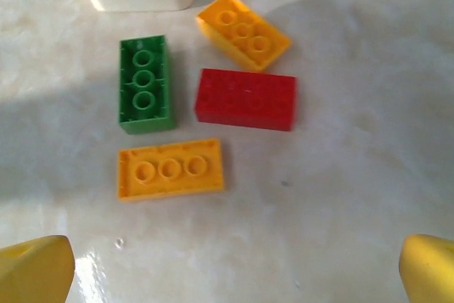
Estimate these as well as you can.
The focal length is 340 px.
### Which is nearer to bumping into the bottom border of the picture: the green brick at (146, 110) or the orange lego at (178, 169)?
the orange lego

### If this image loads line by line from the top down, which of the green brick at (146, 110) or the orange lego at (178, 169) appears on screen first?
the green brick

